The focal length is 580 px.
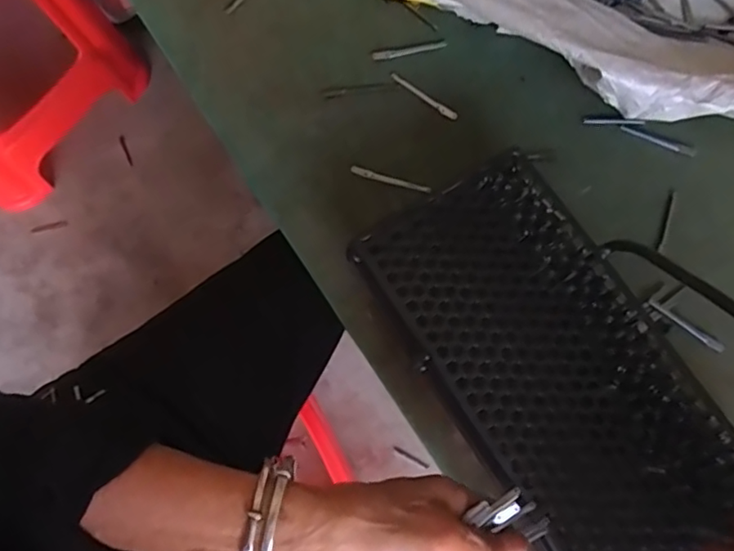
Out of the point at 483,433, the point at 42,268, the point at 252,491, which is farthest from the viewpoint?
the point at 42,268

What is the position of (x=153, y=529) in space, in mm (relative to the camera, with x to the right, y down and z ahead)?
(-107, 127, 287)

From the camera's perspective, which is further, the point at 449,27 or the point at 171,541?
the point at 449,27

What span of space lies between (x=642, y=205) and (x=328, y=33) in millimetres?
309

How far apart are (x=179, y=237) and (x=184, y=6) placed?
61.7cm

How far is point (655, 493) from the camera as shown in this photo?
0.349 meters

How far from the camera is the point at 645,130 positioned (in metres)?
0.489

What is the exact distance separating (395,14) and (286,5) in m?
0.100

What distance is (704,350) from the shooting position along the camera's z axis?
1.461 feet

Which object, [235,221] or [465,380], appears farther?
[235,221]

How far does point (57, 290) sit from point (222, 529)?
3.083 ft

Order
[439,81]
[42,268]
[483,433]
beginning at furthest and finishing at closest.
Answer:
[42,268], [439,81], [483,433]

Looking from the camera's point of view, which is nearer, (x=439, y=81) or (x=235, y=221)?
(x=439, y=81)

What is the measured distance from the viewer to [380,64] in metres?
0.509

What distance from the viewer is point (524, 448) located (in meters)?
0.445

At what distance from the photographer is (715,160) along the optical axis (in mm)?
484

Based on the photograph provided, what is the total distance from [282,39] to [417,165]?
0.170 metres

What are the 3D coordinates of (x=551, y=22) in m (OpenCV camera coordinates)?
(0.144, -0.198, 0.450)

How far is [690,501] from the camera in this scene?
1.120 ft

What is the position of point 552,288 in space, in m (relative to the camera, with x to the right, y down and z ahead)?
(0.124, 0.008, 0.385)

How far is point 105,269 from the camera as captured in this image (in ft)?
3.546

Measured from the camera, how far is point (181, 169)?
43.45 inches

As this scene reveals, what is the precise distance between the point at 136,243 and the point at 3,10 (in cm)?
62.0
